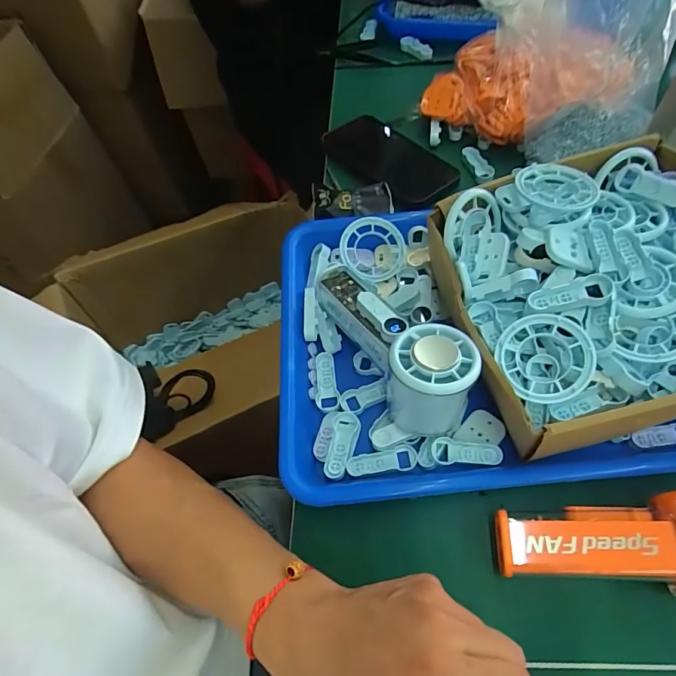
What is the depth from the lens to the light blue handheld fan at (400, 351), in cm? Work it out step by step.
Edges: (342, 265), (449, 435)
True span parallel to the image plane: about 14.7 cm
Span in the image = sqrt((449 - 342)^2 + (435 - 265)^2) = 201 px
Focal length: about 420 px
Depth = focal length * true span / span in the image = 420 * 14.7 / 201 = 30.7 cm
